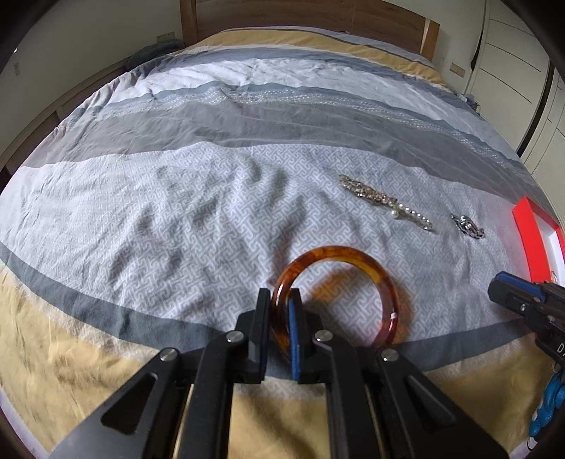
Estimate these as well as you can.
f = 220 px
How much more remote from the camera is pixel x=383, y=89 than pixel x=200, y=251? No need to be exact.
approximately 276mm
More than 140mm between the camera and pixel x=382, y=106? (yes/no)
yes
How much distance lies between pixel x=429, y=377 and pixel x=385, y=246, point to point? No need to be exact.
approximately 104mm
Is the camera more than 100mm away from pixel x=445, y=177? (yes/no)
yes
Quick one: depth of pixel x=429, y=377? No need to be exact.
approximately 96mm
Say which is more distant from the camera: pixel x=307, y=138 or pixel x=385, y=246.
pixel x=307, y=138
